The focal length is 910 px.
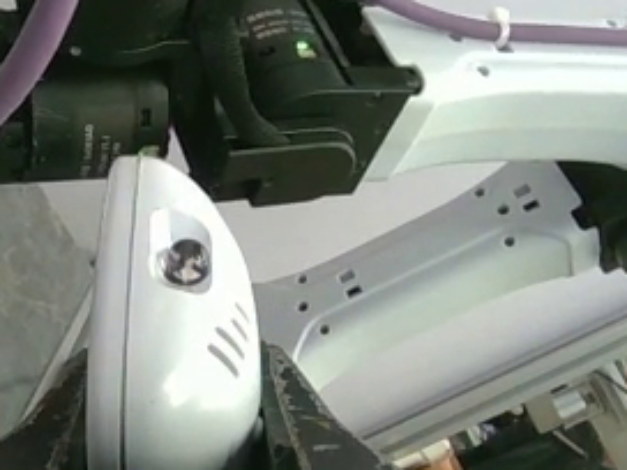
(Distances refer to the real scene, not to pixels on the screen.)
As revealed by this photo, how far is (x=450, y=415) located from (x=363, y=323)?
1.396ft

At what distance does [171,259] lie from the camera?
0.10 metres

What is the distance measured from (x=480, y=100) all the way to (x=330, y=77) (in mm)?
73

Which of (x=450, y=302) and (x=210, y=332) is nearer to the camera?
(x=210, y=332)

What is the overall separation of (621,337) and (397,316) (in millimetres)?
445

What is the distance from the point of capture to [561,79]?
1.267 feet

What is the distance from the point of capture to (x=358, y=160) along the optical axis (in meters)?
0.35

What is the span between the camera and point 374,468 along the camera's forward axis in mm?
97

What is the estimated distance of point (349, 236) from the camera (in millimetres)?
858

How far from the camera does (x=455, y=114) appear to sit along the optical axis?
0.36 metres

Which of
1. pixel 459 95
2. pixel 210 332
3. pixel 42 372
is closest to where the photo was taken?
pixel 210 332

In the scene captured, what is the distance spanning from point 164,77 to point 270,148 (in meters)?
0.04

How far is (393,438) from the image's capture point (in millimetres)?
895

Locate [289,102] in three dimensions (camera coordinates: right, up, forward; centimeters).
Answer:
(-0.9, 4.6, 31.7)

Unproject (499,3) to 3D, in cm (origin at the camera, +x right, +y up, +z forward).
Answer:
(15.5, 19.7, 79.5)

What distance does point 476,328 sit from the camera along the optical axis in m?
0.88

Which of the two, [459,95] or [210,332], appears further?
[459,95]

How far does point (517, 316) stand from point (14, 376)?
1.645 ft

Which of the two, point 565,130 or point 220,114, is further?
point 565,130

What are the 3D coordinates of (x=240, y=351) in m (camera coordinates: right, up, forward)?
(-0.008, -0.013, 0.100)

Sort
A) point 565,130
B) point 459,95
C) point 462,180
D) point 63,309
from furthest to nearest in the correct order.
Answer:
1. point 462,180
2. point 63,309
3. point 565,130
4. point 459,95

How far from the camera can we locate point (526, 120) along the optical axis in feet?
1.28

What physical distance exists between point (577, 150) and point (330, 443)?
344 mm
